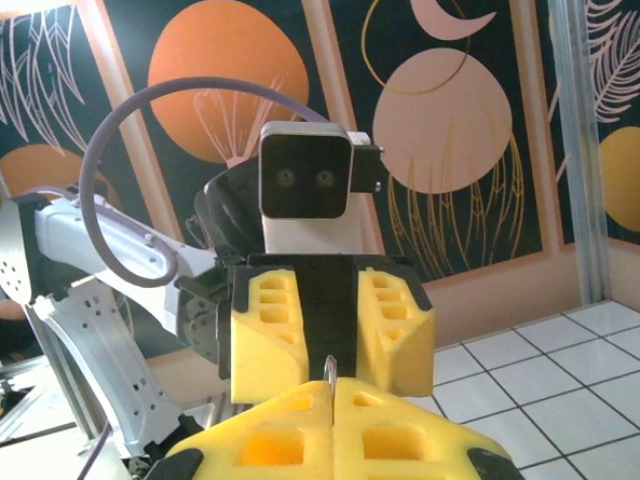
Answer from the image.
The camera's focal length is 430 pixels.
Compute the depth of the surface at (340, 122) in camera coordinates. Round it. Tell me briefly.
30 in, roughly.
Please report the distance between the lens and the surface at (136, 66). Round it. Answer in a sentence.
The surface at (136, 66) sits about 27 in away.
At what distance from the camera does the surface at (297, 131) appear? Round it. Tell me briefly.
About 8 in.
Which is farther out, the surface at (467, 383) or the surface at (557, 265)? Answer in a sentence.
That would be the surface at (557, 265).
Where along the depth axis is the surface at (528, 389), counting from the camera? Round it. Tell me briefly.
About 24 in.
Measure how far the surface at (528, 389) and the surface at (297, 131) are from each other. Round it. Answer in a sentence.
My estimate is 23 in.
